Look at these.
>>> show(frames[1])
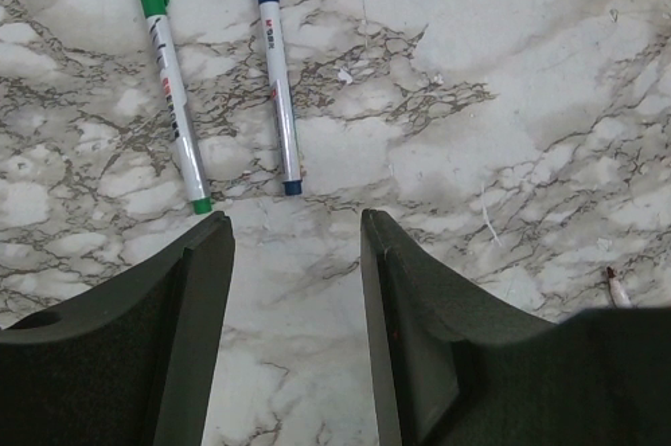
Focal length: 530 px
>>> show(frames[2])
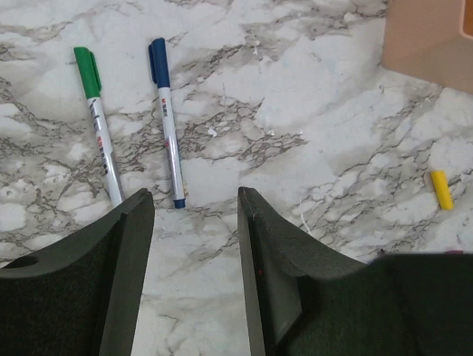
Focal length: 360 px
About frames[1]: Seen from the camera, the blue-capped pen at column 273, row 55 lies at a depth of 26.9 centimetres.
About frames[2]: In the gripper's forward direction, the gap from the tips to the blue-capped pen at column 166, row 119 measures 12.6 centimetres.
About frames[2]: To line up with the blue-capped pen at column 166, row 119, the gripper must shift left.
